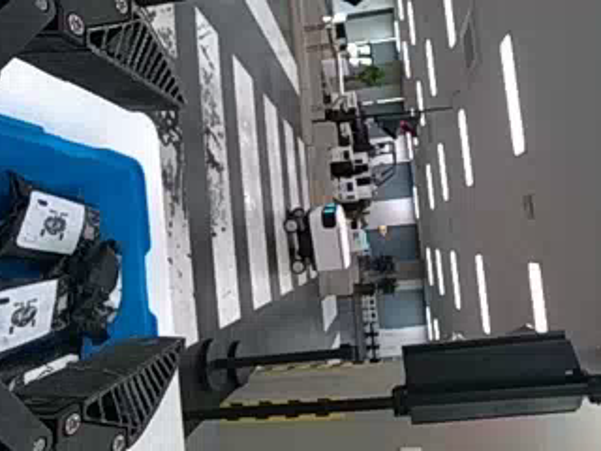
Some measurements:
Where along the depth axis is the spot at pixel (x=502, y=145), counting from the camera? Reply in plain English.
Answer:
Looking through the camera, the spot at pixel (x=502, y=145) is about 15.8 feet away.
Which is at a greater distance from the camera, the spot at pixel (x=228, y=260) or the spot at pixel (x=59, y=185)? Reply in plain English.
Answer:
Of the two, the spot at pixel (x=228, y=260) and the spot at pixel (x=59, y=185), the farther is the spot at pixel (x=228, y=260).
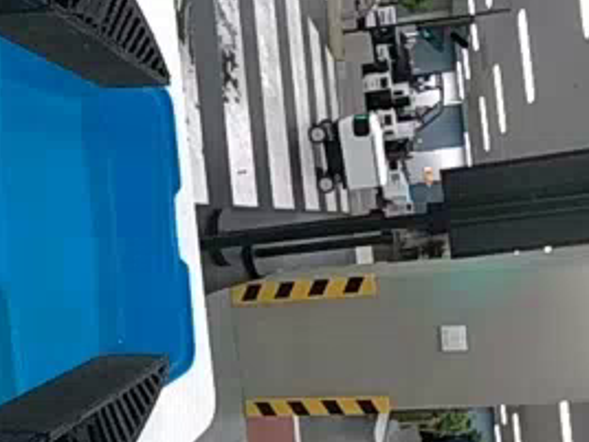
Where along the depth axis is the spot at pixel (x=242, y=146), counting from the camera? Reply in plain English.
Answer:
Looking through the camera, the spot at pixel (x=242, y=146) is about 10.1 feet away.
Which is at a greater distance from the camera, the spot at pixel (x=449, y=137) or the spot at pixel (x=489, y=291)? Reply in plain English.
Answer:
Of the two, the spot at pixel (x=449, y=137) and the spot at pixel (x=489, y=291), the farther is the spot at pixel (x=449, y=137).
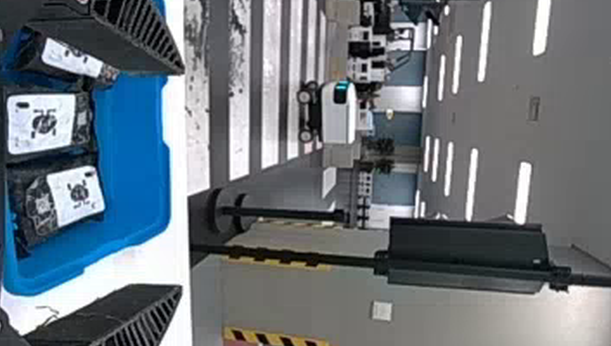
Where along the depth axis is the spot at pixel (x=409, y=80), counting from the camera? Reply in plain English.
Answer:
Looking through the camera, the spot at pixel (x=409, y=80) is about 33.3 feet away.
Which is at a greater distance from the camera, the spot at pixel (x=248, y=272) or the spot at pixel (x=307, y=208)? Reply in plain English.
Answer:
Of the two, the spot at pixel (x=248, y=272) and the spot at pixel (x=307, y=208), the farther is the spot at pixel (x=307, y=208).
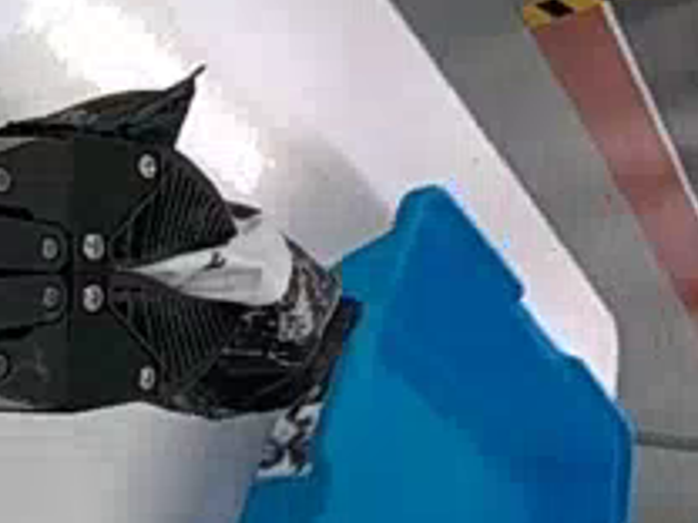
Where along the depth axis is the spot at pixel (x=374, y=333), counting from the camera? Reply in plain English.
Answer:
Looking through the camera, the spot at pixel (x=374, y=333) is about 1.1 feet away.
Which is at a greater distance from the camera, the spot at pixel (x=203, y=135) or the spot at pixel (x=659, y=92)? Reply in plain English.
Answer:
Of the two, the spot at pixel (x=203, y=135) and the spot at pixel (x=659, y=92), the farther is the spot at pixel (x=659, y=92).
